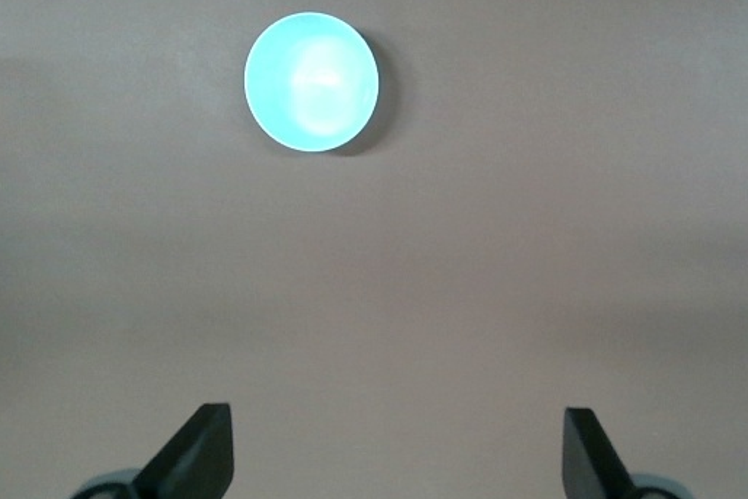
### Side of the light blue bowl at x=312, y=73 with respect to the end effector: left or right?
Left

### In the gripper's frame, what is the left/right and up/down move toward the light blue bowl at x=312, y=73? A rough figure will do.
Left: 11 centimeters, up: 15 centimeters

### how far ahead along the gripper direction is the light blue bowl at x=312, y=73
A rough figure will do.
39 centimeters

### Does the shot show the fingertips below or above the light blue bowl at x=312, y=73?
Below

